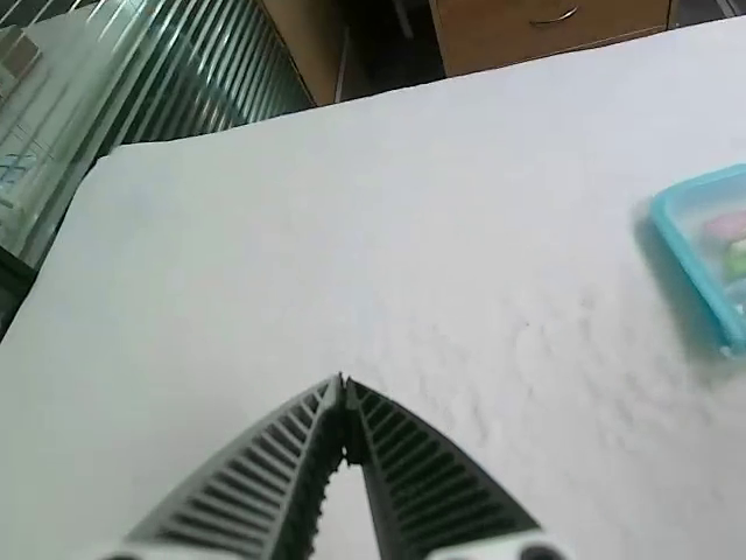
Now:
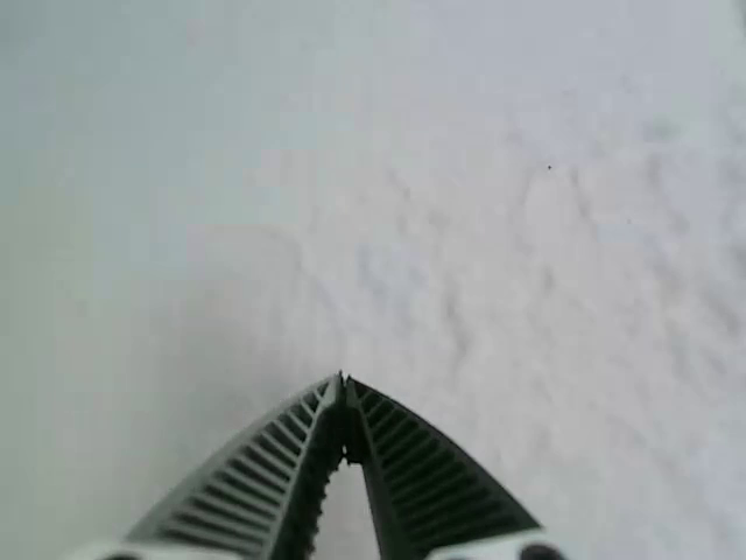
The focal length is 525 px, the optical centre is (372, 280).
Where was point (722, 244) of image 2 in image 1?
[610, 357]
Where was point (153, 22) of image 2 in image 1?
[251, 206]
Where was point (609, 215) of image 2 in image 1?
[549, 340]
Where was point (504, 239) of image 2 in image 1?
[491, 356]
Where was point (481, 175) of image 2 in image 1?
[476, 316]
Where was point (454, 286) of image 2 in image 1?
[464, 384]
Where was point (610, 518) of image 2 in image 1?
[554, 510]
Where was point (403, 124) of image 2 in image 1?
[427, 283]
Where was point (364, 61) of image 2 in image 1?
[398, 239]
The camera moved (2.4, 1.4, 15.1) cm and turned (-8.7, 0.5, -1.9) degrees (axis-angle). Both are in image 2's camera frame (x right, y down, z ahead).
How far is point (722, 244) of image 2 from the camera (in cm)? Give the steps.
Match in image 1: (610, 357)
Lens distortion: small
Corrected for the turn = (610, 357) rotated by (8.7, -0.5, 1.9) degrees = (600, 284)
Parallax in x = 600 − 722 = -122 px
Pixels from centre = 600 − 372 = 228 px
Depth = (focal length × move right − pixels from centre × move ahead) / parallax = (525 × 2.4 − 228 × 15.1) / (-122) = (1260 − 3442.8) / (-122) = -2182.8 / (-122) = 17.9 cm
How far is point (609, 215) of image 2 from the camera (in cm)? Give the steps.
Match in image 1: (549, 340)
Lens distortion: small
Corrected for the turn = (549, 340) rotated by (8.7, -0.5, 1.9) degrees = (542, 266)
Parallax in x = 542 − 609 = -67 px
Pixels from centre = 542 − 372 = 170 px
Depth = (focal length × move right − pixels from centre × move ahead) / parallax = (525 × 2.4 − 170 × 15.1) / (-67) = (1260 − 2567) / (-67) = -1307 / (-67) = 19.5 cm
